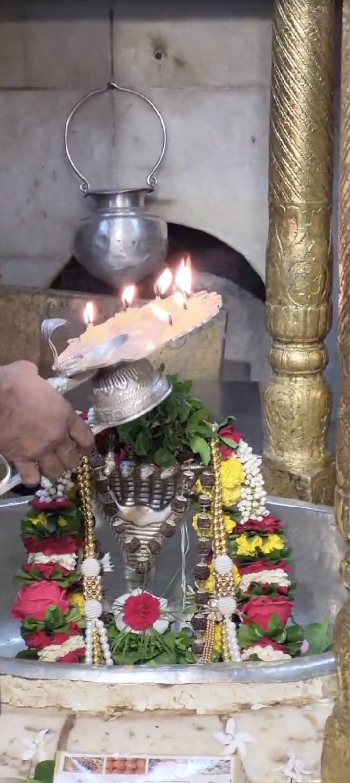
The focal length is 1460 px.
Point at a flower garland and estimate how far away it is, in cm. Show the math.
Location: (143, 617)
Opposite edges: (19, 587), (289, 570)
Apparent span = sqrt((289 - 19)^2 + (587 - 570)^2) = 271 px
Actual span: about 29.9 cm
Depth = focal length * actual span / apparent span = 1460 * 29.9 / 271 = 161.1 cm
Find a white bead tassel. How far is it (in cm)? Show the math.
Location: (95, 616)
Opposite edges: (88, 558), (107, 665)
Apparent span = sqrt((107 - 88)^2 + (665 - 558)^2) = 109 px
Actual span: about 12.0 cm
Depth = focal length * actual span / apparent span = 1460 * 12.0 / 109 = 160.7 cm
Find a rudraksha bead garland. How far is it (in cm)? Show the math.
Location: (219, 566)
Opposite edges: (211, 658), (212, 439)
Apparent span = sqrt((212 - 211)^2 + (658 - 439)^2) = 219 px
Actual span: about 24.1 cm
Depth = focal length * actual span / apparent span = 1460 * 24.1 / 219 = 160.7 cm
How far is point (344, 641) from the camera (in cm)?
128.0
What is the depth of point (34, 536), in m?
1.634
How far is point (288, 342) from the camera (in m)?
2.250
